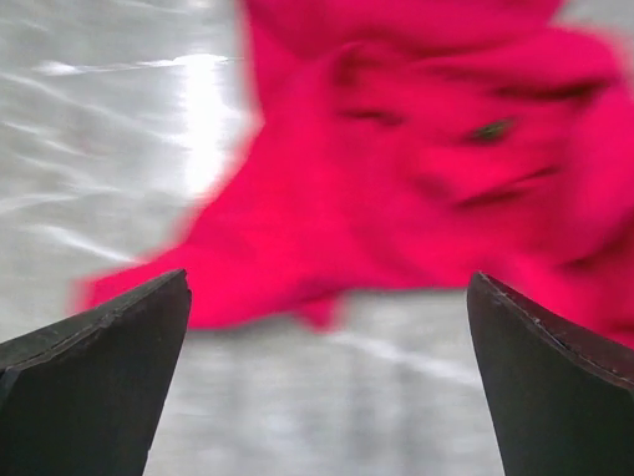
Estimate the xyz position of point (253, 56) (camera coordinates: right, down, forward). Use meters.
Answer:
(-0.039, -0.112, 0.301)

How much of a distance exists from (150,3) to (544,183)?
266 millimetres

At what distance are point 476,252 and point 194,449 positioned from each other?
0.202 m

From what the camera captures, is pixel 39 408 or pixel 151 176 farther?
pixel 151 176

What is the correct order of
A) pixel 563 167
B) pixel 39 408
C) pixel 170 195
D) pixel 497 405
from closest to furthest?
pixel 39 408 < pixel 497 405 < pixel 563 167 < pixel 170 195

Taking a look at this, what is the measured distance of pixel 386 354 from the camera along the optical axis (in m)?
0.289

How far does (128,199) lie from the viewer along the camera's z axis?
0.303 metres

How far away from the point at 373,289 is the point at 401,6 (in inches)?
6.63

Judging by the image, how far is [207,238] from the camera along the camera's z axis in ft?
0.941

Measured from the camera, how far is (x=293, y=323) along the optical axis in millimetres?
293

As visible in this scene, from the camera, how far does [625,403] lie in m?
0.063

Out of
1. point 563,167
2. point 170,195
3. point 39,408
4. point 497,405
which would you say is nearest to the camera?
point 39,408

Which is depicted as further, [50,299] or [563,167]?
[50,299]

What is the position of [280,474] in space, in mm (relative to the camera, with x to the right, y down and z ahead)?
(-21, 138, 290)

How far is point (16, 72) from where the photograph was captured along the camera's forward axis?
311mm

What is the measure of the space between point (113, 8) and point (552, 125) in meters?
0.280

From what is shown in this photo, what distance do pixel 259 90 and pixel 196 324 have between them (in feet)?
0.473

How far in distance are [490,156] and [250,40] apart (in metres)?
0.162

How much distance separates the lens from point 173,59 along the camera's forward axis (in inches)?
12.00

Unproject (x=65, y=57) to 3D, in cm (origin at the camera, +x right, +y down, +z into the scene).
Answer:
(-15.7, -11.3, 30.9)

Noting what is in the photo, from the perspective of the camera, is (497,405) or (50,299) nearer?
(497,405)

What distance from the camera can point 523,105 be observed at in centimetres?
28.5

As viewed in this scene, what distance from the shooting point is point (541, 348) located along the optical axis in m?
0.092
